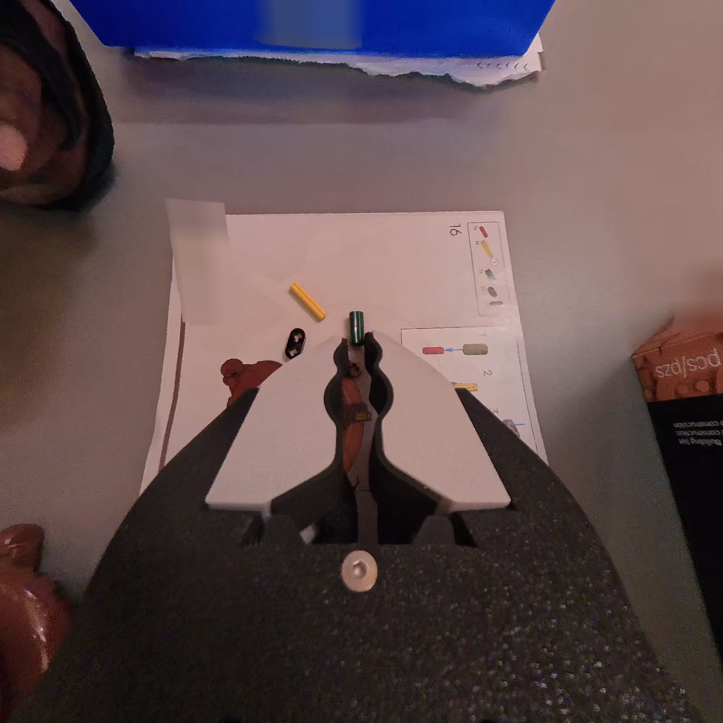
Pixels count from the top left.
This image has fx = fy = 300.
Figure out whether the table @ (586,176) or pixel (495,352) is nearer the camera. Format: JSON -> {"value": "pixel (495,352)"}
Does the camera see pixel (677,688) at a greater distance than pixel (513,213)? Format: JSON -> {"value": false}
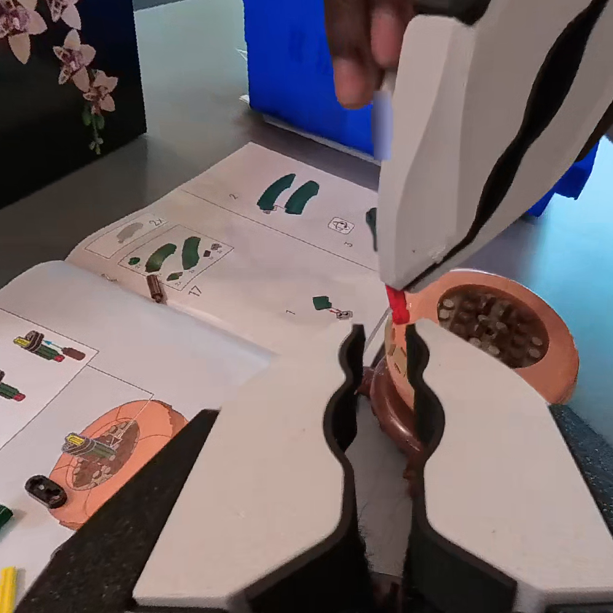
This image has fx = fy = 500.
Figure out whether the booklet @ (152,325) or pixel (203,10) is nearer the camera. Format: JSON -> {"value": "booklet @ (152,325)"}
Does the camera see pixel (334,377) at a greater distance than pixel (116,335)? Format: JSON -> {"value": false}
